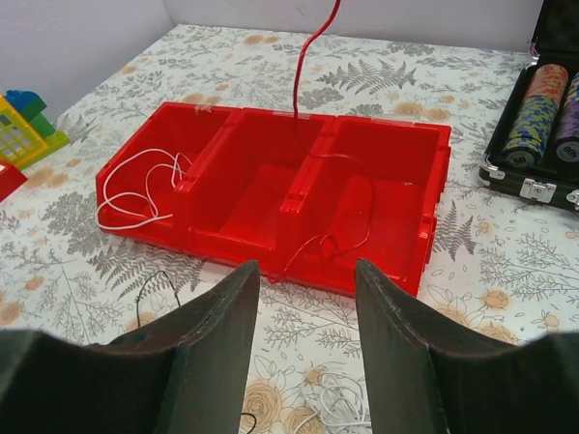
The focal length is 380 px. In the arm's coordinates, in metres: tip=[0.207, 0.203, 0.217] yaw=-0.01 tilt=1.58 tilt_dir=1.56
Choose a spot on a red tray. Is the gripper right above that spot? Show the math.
Red tray: at (254, 197)
Going straight down, the gripper lands at: (355, 407)
Error right in the picture: about -0.104 m
Error up in the picture: about 0.241 m
Picture right, in the arm's axes = (cos(yaw), sin(yaw)) = (cos(-0.01), sin(-0.01)) = (1.000, -0.010)
Picture up, in the arm's axes = (-sin(yaw), cos(yaw)) = (0.010, 1.000)
Move = error right * picture right + error up * picture up = -0.104 * (1.000, -0.010) + 0.241 * (0.010, 1.000) = (-0.102, 0.242) m
Target = tip + move = (0.207, 0.203) + (-0.102, 0.242) = (0.105, 0.445) m
Distance to move = sqrt((-0.102)^2 + 0.242^2) = 0.263 m
Lined up (within 0.02 m)? 0.263 >= 0.02, so no
